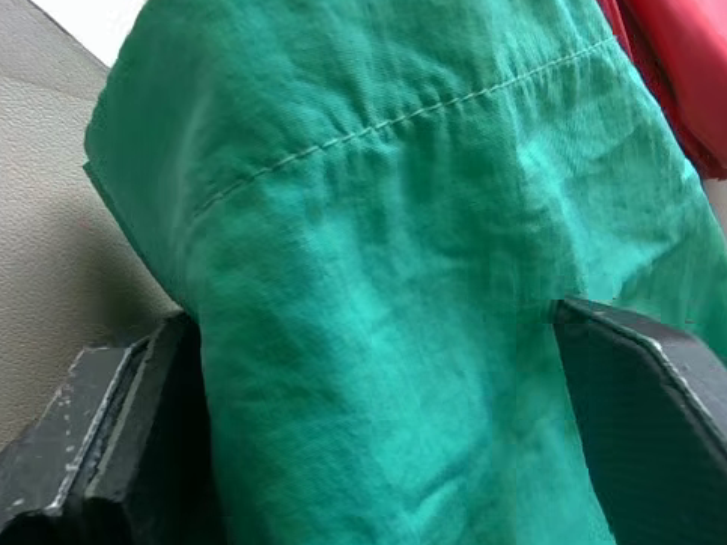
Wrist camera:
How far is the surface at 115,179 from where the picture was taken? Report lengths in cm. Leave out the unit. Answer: 7.8
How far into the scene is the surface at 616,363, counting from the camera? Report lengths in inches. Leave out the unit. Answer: 3.2
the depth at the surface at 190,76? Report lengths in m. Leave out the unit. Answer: 0.069
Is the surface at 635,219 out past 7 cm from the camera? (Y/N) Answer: Y
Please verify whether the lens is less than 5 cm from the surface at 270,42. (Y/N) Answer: N
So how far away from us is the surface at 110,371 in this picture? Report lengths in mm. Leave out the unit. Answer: 66
